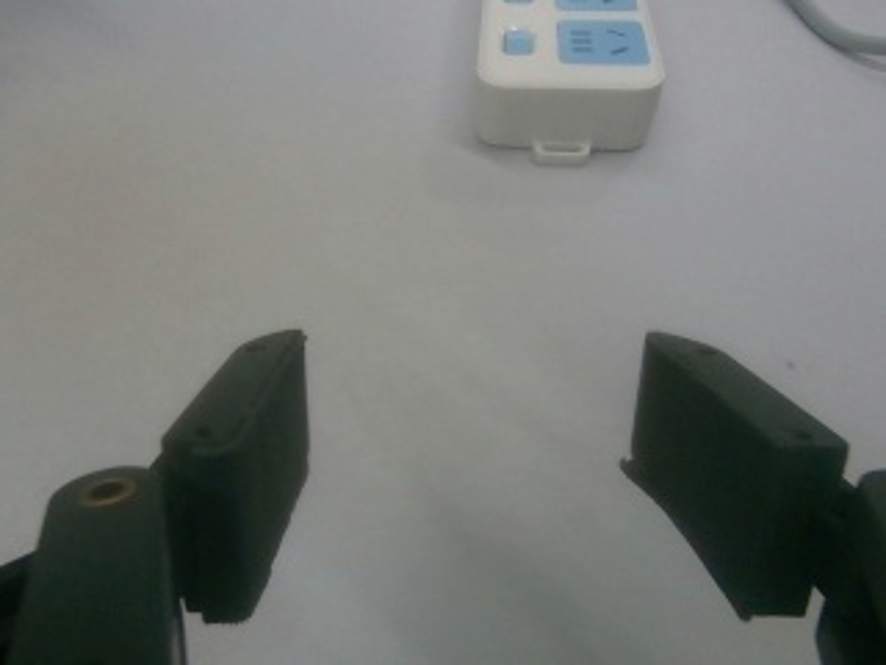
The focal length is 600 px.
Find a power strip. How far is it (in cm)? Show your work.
Location: (571, 65)
Opposite edges: (477, 81), (660, 81)
Size in pixels = 660 - 477 = 183 px
True size ≈ 6.8 cm
Depth = focal length · true size / size in pixels = 600 · 6.8 / 183 = 22.3 cm
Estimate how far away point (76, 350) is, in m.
0.196
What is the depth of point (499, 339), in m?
0.191
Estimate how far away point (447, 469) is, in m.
0.166
